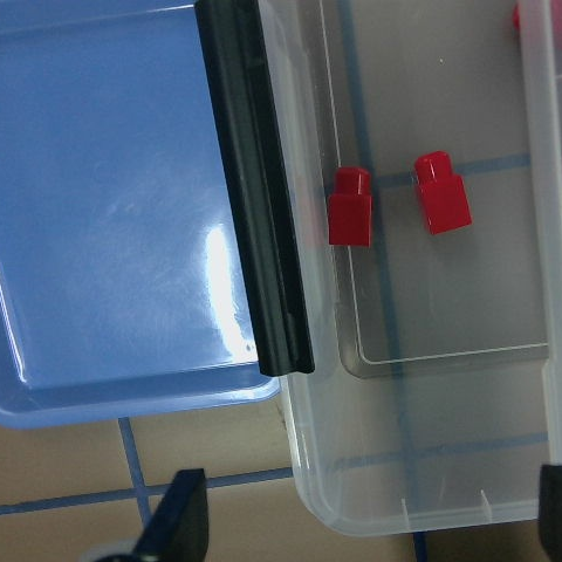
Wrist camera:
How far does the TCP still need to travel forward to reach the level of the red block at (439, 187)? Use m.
Depth-wise, along the approach, the red block at (439, 187) lies in front of the fingers by 0.241 m.
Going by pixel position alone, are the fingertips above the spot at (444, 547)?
Yes.
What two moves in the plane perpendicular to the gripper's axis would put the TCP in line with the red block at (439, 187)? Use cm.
In the gripper frame, pointing the fingers straight at the red block at (439, 187) calls for a shift of 6.6 cm to the right and 9.9 cm up.
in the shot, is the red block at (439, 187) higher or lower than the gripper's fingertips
In the shot, the red block at (439, 187) appears higher than the gripper's fingertips.
